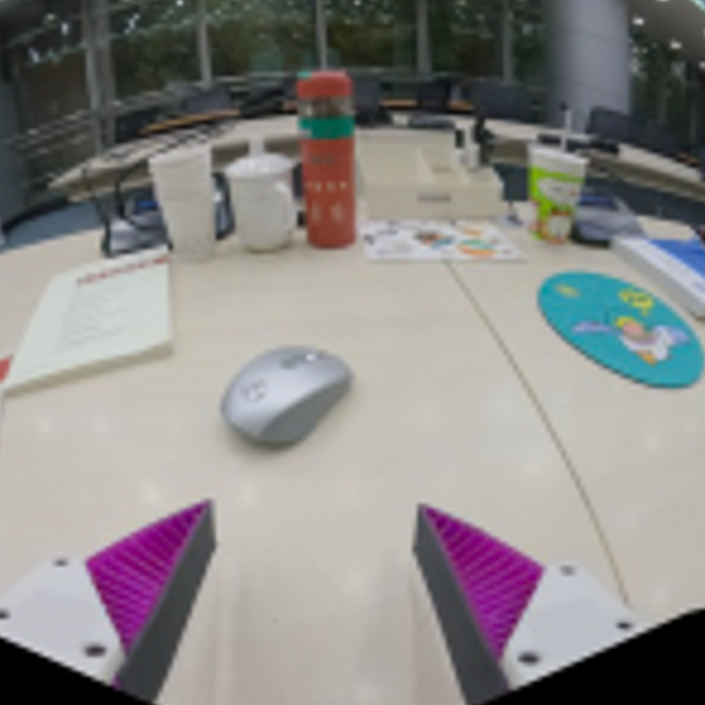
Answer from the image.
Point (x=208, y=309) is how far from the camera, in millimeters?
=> 410 mm.
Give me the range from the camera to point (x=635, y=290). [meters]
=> 0.45 m.
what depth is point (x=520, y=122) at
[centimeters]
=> 267 cm.
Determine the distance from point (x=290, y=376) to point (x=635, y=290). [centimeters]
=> 46 cm.
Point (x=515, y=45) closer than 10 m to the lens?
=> Yes.
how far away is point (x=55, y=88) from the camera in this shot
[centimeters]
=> 324 cm.
